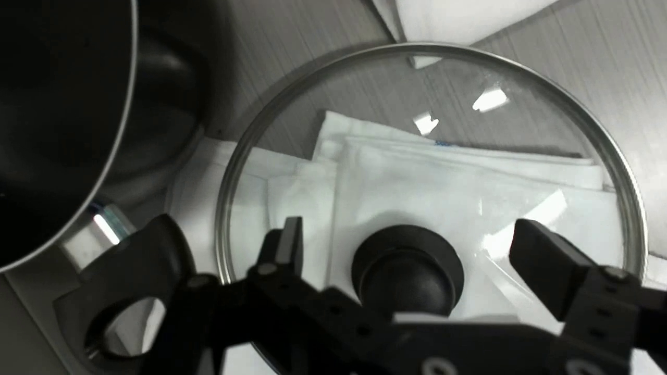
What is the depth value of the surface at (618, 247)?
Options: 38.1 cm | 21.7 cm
21.7 cm
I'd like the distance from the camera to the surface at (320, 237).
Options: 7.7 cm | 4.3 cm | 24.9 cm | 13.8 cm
24.9 cm
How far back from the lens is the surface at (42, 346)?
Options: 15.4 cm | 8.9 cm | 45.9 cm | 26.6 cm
26.6 cm
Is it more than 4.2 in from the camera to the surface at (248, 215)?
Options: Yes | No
Yes
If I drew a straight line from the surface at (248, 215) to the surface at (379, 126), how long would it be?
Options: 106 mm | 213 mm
106 mm
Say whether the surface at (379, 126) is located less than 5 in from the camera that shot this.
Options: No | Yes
No
